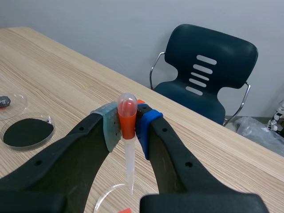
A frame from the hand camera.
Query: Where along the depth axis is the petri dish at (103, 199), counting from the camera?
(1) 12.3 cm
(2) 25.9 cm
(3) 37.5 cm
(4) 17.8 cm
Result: 2
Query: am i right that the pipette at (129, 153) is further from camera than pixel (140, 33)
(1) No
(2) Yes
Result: 1
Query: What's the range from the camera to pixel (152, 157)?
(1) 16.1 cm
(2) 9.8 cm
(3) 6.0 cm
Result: 2
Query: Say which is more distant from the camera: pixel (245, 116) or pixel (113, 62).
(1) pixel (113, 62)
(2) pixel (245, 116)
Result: 2
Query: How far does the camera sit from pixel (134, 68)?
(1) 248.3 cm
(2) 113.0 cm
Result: 2
